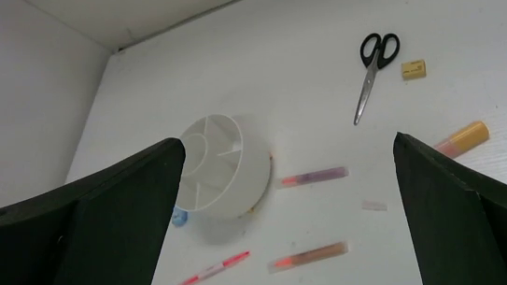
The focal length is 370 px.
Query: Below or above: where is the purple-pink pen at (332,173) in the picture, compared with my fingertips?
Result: below
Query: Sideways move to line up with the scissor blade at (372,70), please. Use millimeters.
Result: 117 millimeters to the right
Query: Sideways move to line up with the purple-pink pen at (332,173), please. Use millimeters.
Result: 52 millimeters to the right
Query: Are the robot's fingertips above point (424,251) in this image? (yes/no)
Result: yes
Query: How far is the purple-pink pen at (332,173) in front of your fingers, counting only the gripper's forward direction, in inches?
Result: 7 inches
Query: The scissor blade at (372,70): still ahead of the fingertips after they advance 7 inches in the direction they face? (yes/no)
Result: yes
